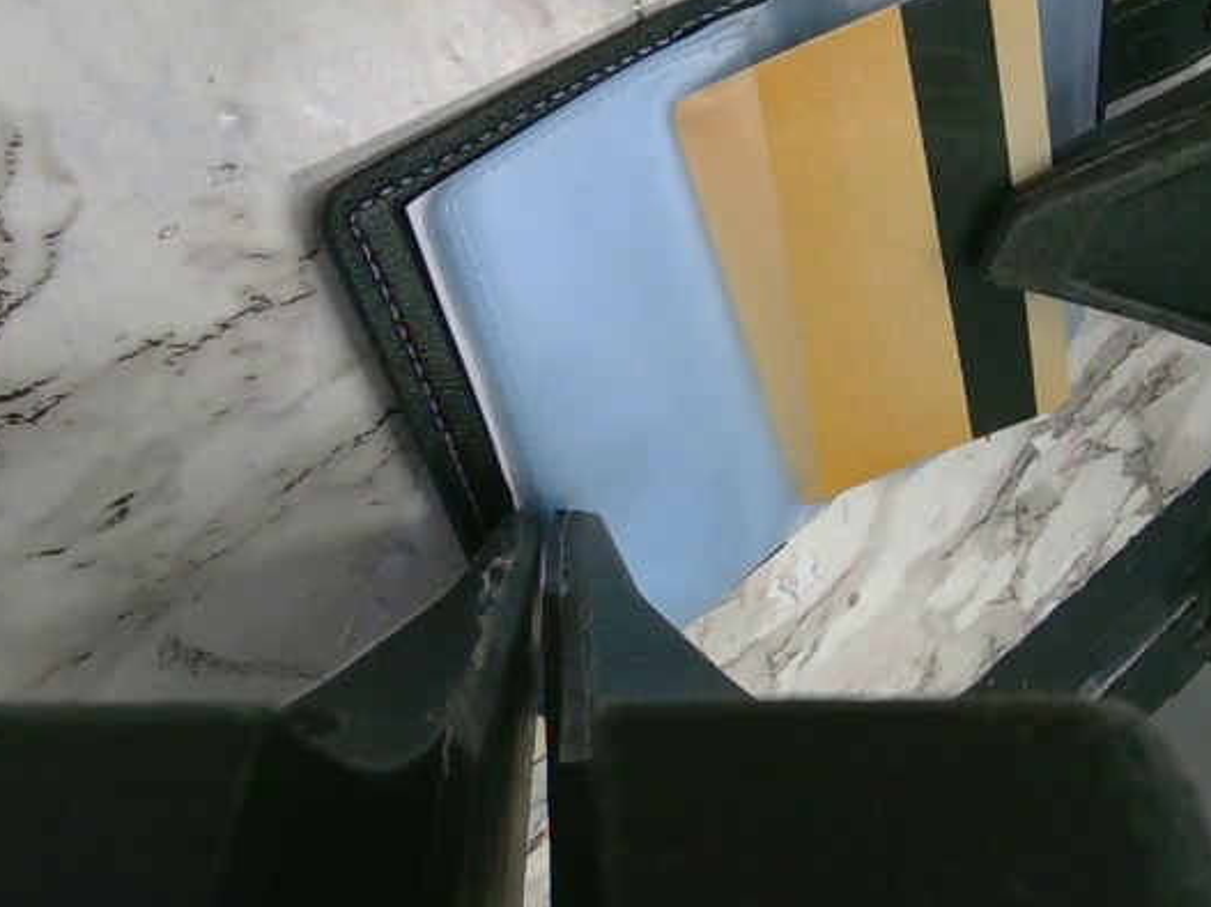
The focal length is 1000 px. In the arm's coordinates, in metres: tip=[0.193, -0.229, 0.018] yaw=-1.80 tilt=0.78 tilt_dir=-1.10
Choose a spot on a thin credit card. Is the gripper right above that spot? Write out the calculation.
Thin credit card: at (860, 143)
Where the gripper would land: (525, 512)
Offset right in the picture ≈ 0.048 m
Offset up in the picture ≈ 0.054 m
Picture right, in the arm's axes = (cos(yaw), sin(yaw)) = (cos(-1.80), sin(-1.80)) = (-0.227, -0.974)
Picture up, in the arm's axes = (-sin(yaw), cos(yaw)) = (0.974, -0.227)
Move = offset right × picture right + offset up × picture up = 0.048 × (-0.227, -0.974) + 0.054 × (0.974, -0.227) = (0.042, -0.059) m
Goal = tip + move = (0.193, -0.229) + (0.042, -0.059) = (0.235, -0.288) m
Length of the move = √(0.042² + (-0.059)²) = 0.072 m
Lined up (within 0.02 m)? 0.072 ≥ 0.02, so no
